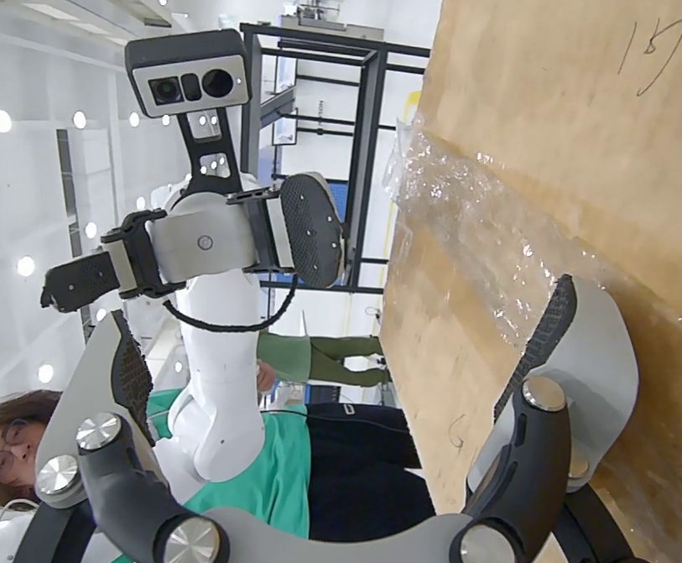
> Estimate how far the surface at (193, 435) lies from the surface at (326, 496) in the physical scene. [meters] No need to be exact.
0.46 m
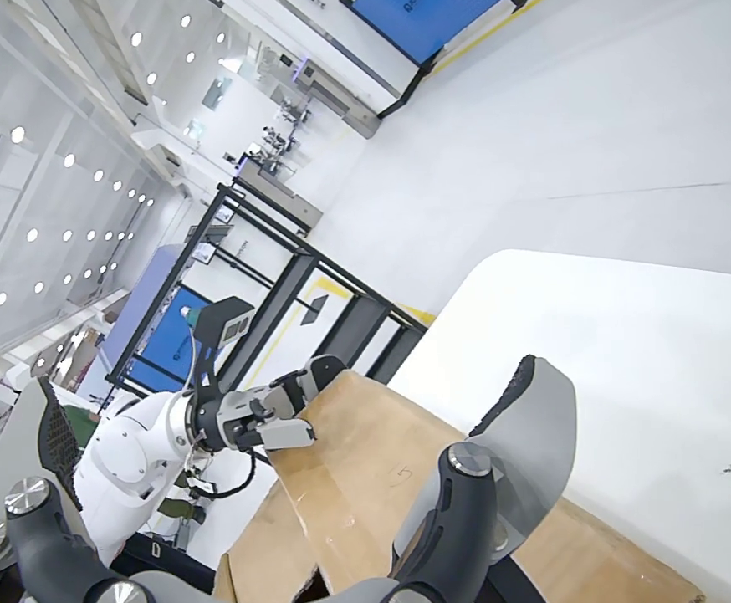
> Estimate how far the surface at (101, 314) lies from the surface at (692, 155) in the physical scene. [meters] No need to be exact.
6.09 m
